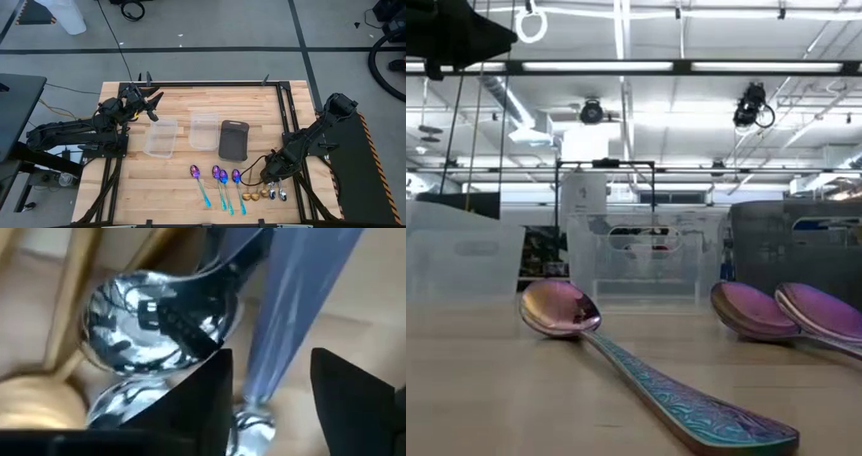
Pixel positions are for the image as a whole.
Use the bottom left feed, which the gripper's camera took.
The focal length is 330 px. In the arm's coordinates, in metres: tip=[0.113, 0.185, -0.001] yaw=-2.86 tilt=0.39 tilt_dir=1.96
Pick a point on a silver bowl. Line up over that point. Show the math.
Silver bowl: pixel (160, 321)
Going straight down, the gripper lands at: (274, 337)
Gap right in the picture ≈ -0.032 m
Gap up in the picture ≈ 0.026 m
Picture right, in the arm's axes = (cos(yaw), sin(yaw)) = (cos(-2.86), sin(-2.86)) = (-0.961, -0.278)
Picture up, in the arm's axes = (-sin(yaw), cos(yaw)) = (0.278, -0.961)
Move = gap right × picture right + gap up × picture up = -0.032 × (-0.961, -0.278) + 0.026 × (0.278, -0.961) = (0.038, -0.016) m
Goal = tip + move = (0.113, 0.185) + (0.038, -0.016) = (0.151, 0.169) m
Distance to move = √(0.038² + (-0.016)²) = 0.041 m
Lined up before the move (within 0.02 m)? 0.041 ≥ 0.02, so no
